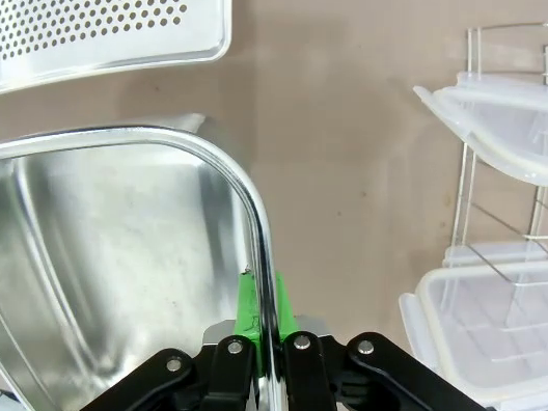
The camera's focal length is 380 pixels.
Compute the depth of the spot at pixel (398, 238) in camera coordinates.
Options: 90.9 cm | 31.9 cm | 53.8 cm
31.9 cm
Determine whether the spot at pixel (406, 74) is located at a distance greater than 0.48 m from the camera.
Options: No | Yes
No
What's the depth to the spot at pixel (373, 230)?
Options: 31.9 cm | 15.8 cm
31.9 cm
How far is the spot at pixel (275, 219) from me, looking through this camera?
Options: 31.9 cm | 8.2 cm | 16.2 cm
31.9 cm
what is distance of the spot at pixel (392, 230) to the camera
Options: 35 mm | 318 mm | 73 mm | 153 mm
318 mm
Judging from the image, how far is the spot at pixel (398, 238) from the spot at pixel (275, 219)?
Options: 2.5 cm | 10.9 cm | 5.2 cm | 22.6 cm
10.9 cm
